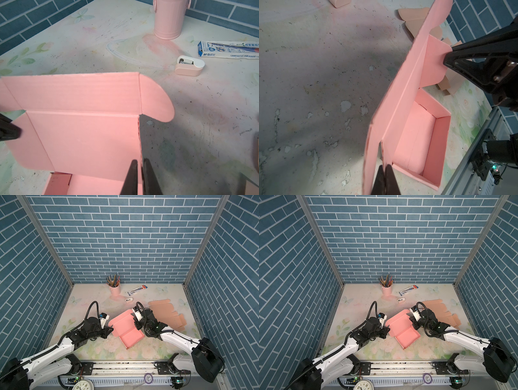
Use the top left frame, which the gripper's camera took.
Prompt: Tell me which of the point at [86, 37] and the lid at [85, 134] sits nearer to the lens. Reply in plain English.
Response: Measured from the camera, the closer of the point at [86, 37] and the lid at [85, 134] is the lid at [85, 134].

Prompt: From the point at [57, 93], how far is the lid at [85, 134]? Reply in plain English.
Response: The segment joining the point at [57, 93] and the lid at [85, 134] has a length of 5.3 cm.

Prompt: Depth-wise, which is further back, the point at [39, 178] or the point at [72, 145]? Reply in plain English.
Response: Ranking the point at [39, 178] and the point at [72, 145] by depth, the farther comes out as the point at [39, 178].

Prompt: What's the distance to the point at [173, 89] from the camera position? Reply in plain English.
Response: The point at [173, 89] lies at roughly 26.6 cm from the camera.

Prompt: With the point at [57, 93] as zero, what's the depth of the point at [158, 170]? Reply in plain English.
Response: The offset in depth of the point at [158, 170] relative to the point at [57, 93] is 7.2 cm.

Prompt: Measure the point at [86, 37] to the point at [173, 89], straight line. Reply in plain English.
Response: Measured in 3D, the distance from the point at [86, 37] to the point at [173, 89] is 37.0 cm.

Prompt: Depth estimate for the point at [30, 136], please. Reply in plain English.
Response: In camera coordinates, the point at [30, 136] has a depth of 15.3 cm.

